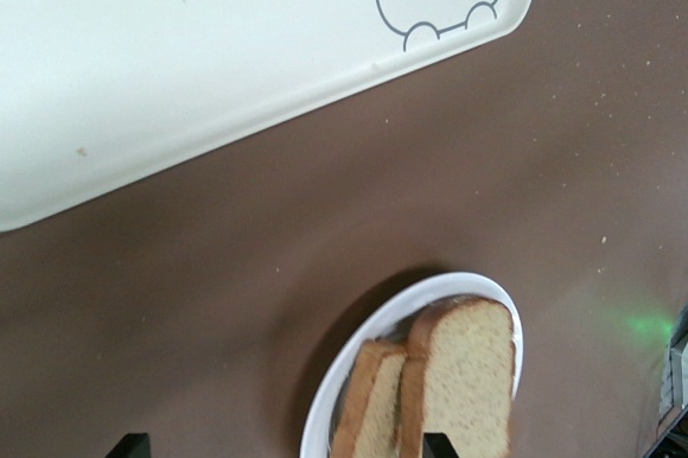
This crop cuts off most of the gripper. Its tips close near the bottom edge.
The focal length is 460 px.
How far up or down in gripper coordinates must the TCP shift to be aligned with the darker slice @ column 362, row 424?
5.1 centimeters down
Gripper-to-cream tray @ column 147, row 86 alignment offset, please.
6.9 centimeters to the left, then 14.3 centimeters up
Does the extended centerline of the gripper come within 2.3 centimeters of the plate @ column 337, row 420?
no
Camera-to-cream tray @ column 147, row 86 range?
21.4 centimeters
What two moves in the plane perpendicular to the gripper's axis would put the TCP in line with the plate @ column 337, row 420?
2.4 centimeters to the right, then 5.3 centimeters down
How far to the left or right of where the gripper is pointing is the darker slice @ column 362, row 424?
4.0 centimeters to the right
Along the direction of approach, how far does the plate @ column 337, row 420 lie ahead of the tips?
14.2 centimeters
